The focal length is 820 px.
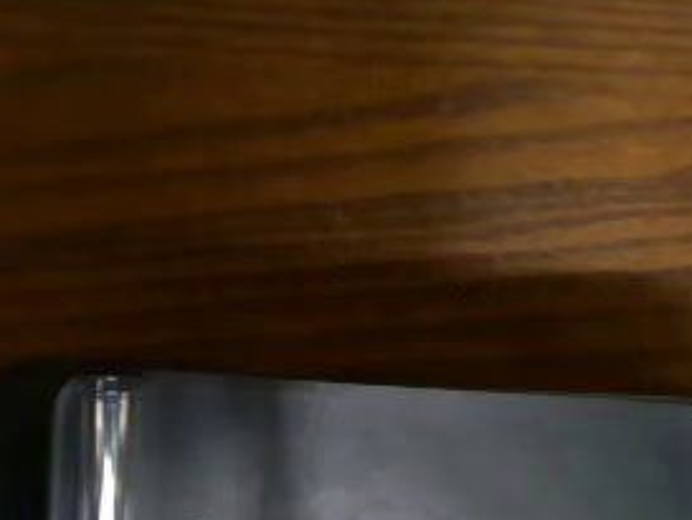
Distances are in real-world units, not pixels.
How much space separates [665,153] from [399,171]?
6.6 centimetres

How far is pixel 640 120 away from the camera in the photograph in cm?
20.7

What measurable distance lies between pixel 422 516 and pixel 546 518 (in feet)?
0.101

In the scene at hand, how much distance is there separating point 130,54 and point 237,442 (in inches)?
3.83

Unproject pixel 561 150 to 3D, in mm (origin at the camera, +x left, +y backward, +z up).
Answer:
(-52, -204, 26)

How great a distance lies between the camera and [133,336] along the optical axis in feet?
0.644

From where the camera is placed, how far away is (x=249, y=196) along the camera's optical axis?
7.78 inches

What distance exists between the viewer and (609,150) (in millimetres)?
206

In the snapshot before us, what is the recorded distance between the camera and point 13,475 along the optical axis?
176mm

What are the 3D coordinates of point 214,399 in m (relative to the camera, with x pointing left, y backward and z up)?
(0.032, -0.197, -0.034)

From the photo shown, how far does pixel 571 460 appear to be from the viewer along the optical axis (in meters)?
0.205

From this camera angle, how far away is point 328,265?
0.655ft

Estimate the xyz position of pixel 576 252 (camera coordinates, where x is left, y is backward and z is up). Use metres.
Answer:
(-0.056, -0.205, 0.002)

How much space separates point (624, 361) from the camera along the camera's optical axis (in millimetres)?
206

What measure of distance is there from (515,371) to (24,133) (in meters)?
0.133

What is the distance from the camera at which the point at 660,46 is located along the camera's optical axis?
207 millimetres

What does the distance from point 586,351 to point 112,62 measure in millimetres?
135

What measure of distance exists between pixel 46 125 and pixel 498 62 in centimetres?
11.0
